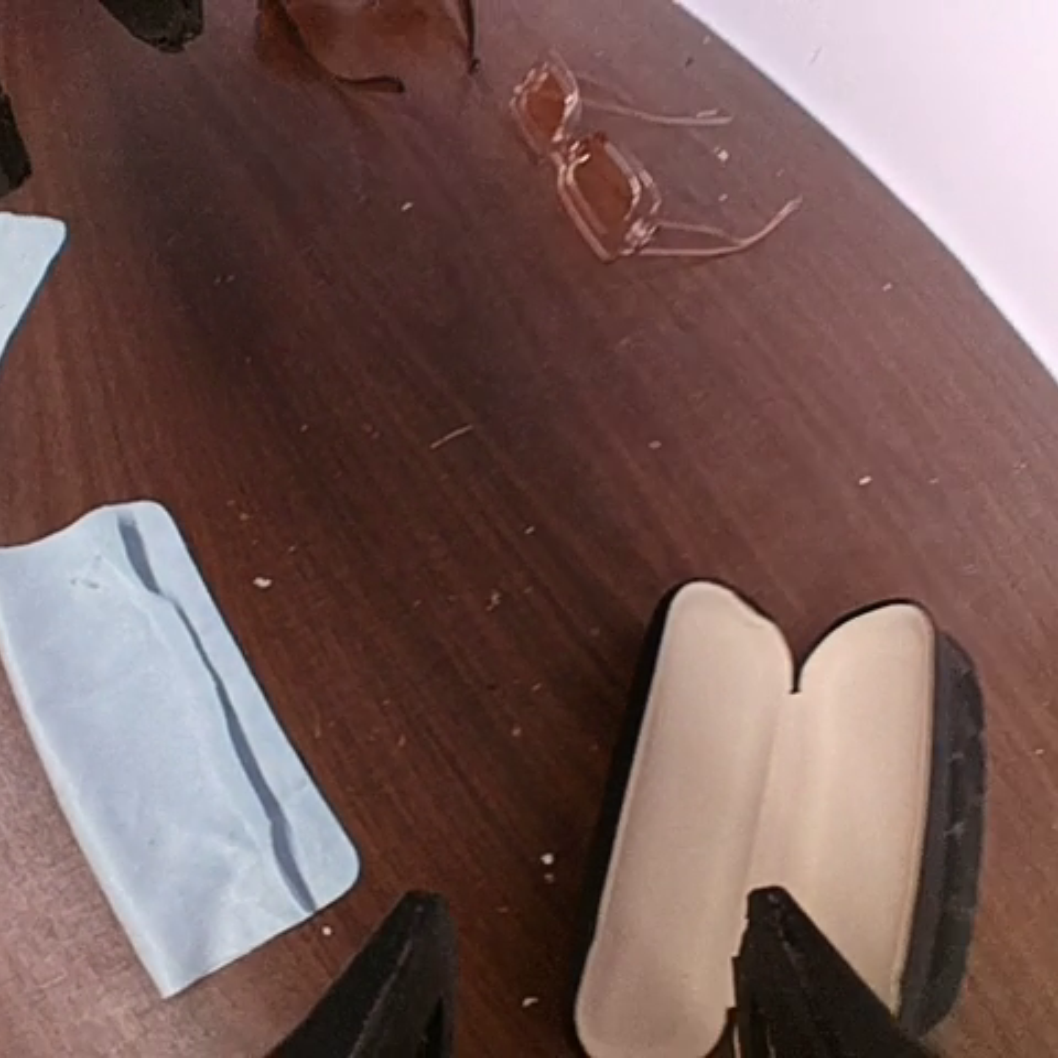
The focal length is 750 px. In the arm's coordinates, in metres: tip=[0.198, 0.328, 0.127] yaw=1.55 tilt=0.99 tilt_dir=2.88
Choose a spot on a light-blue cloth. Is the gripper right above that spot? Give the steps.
Light-blue cloth: pixel (203, 825)
Spot straight below the gripper: (451, 923)
Error right in the image ≈ -0.072 m
Error up in the image ≈ 0.019 m
Image right, in the arm's axes = (cos(yaw), sin(yaw)) = (cos(1.55), sin(1.55)) = (0.021, 1.000)
Image up, in the arm's axes = (-sin(yaw), cos(yaw)) = (-1.000, 0.021)
Move = error right × image right + error up × image up = -0.072 × (0.021, 1.000) + 0.019 × (-1.000, 0.021) = (-0.021, -0.072) m
Goal = tip + move = (0.198, 0.328) + (-0.021, -0.072) = (0.177, 0.256) m
Length of the move = √((-0.021)² + (-0.072)²) = 0.075 m
Lined up (within 0.02 m)? 0.075 ≥ 0.02, so no
